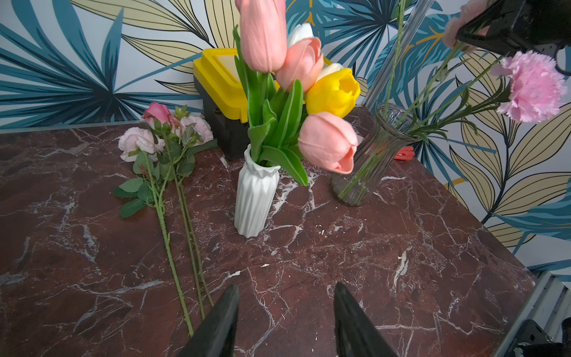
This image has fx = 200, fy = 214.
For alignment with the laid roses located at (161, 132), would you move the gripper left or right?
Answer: left
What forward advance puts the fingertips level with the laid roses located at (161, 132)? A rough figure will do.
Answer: about 14 inches
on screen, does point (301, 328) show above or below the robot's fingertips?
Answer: below
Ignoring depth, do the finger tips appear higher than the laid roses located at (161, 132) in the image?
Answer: no
